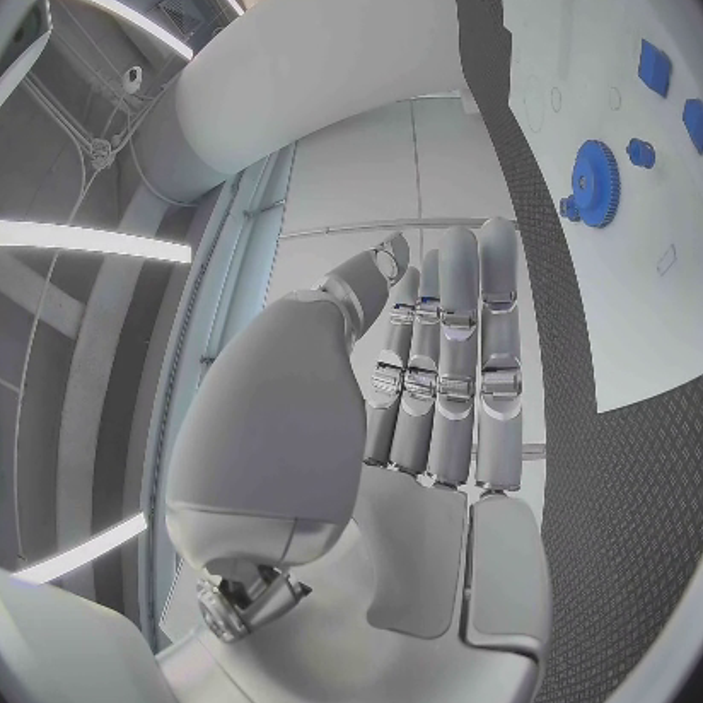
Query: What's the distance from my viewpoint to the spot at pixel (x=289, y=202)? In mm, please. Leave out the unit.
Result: 1404
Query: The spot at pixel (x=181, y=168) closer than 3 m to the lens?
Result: yes
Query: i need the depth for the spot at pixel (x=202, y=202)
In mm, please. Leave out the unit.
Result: 1744
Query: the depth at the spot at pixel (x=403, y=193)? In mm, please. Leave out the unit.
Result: 1162
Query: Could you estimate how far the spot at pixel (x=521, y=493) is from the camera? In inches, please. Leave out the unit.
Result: 28.8
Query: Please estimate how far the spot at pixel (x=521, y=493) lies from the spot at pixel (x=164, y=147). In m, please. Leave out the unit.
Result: 2.644
